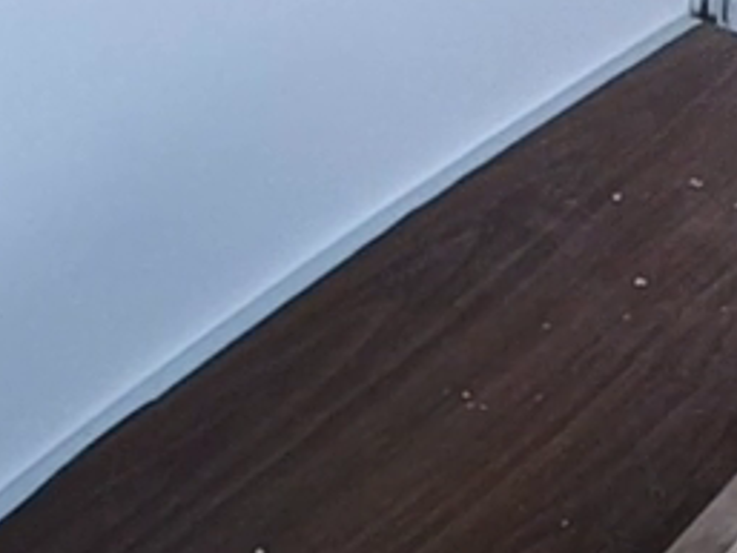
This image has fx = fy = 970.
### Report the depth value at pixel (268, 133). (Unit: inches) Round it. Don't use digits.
twenty-three inches

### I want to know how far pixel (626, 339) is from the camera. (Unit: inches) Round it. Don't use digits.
twenty-one inches

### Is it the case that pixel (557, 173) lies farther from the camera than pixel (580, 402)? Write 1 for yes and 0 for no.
1

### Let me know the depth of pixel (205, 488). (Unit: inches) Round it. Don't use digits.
twenty inches

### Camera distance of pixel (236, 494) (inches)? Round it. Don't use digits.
twenty inches

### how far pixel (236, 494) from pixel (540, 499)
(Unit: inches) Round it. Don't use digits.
six inches

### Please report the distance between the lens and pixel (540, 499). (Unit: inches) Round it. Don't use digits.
eighteen inches

